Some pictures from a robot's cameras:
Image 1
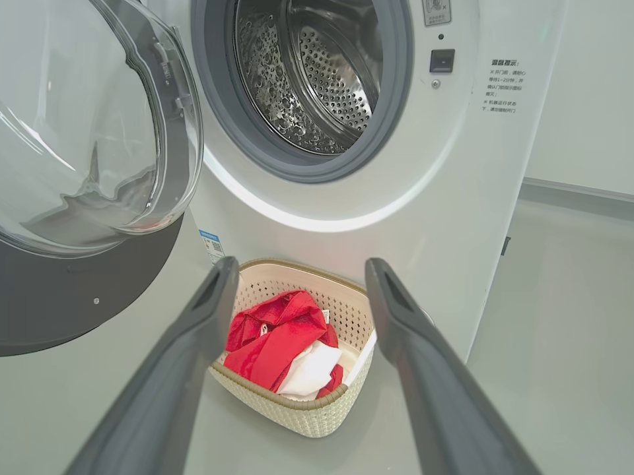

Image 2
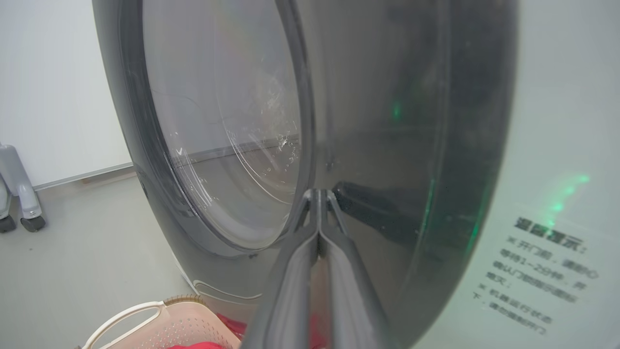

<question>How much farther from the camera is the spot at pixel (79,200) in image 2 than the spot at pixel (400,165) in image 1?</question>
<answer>0.555 m.</answer>
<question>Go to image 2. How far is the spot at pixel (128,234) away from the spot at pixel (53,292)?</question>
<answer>0.259 m.</answer>
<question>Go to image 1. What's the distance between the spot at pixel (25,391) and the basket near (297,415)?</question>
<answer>0.565 m.</answer>
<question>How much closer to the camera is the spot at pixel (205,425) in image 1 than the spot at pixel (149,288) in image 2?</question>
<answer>0.116 m.</answer>
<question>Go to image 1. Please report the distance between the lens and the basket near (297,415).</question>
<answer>0.412 m.</answer>
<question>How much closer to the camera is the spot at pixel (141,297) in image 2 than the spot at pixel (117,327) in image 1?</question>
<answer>0.104 m.</answer>
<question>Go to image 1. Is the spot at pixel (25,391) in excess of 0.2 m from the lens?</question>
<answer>Yep.</answer>
